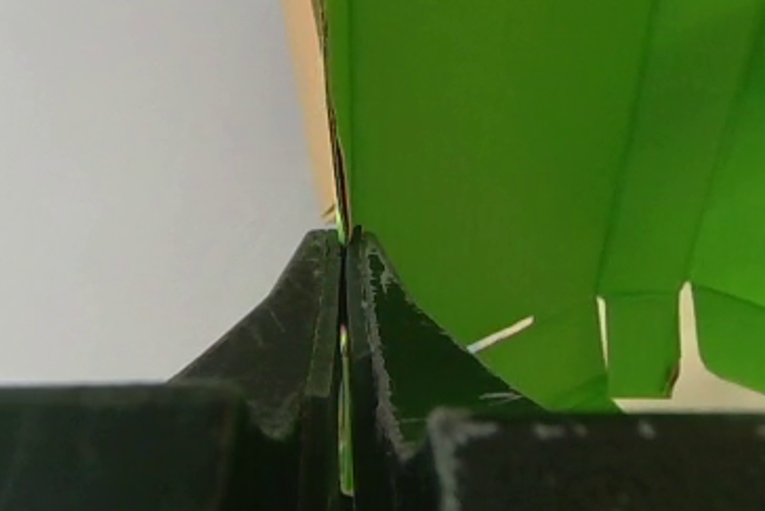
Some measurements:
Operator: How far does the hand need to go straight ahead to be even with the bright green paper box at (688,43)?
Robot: Close to 4.2 cm.
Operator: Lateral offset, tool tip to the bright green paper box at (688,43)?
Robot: It comes to 6.9 cm to the right.
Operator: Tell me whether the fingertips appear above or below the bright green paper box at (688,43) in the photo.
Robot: The fingertips appear below the bright green paper box at (688,43) in the photo.
